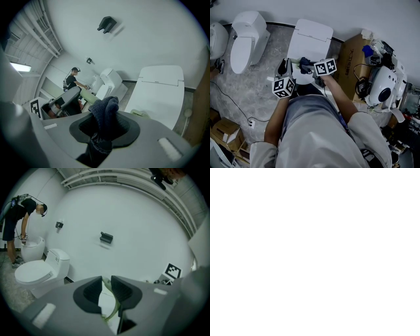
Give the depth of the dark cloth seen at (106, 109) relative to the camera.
8.5 cm.

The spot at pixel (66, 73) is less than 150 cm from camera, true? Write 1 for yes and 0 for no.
0

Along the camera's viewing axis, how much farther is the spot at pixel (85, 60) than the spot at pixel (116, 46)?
77.7 cm.

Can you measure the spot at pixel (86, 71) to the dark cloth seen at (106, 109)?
250.5 cm.

